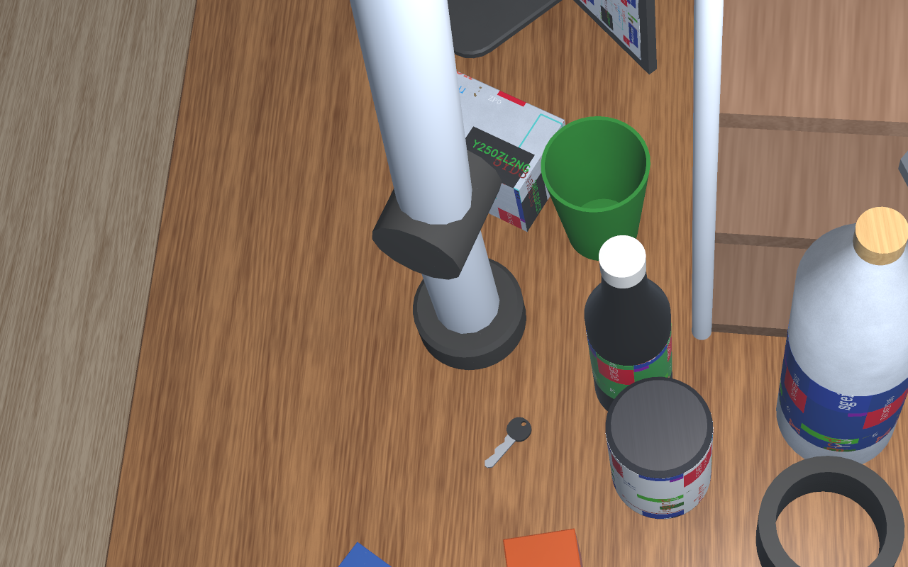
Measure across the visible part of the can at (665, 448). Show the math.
Actual size ≈ 7.0 cm
Endpoints: (608, 448), (711, 448)
Size in pixels = 711 - 608 = 103 px
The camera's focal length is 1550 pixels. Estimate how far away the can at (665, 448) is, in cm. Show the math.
Depth = focal length · actual size / size in pixels = 1550 · 7.0 / 103 = 105.3 cm
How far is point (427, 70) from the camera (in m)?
0.853
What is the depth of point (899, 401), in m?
1.055
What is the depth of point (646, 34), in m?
1.170
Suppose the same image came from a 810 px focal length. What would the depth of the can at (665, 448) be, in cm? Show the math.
Depth = focal length · actual size / size in pixels = 810 · 7.0 / 103 = 55.0 cm
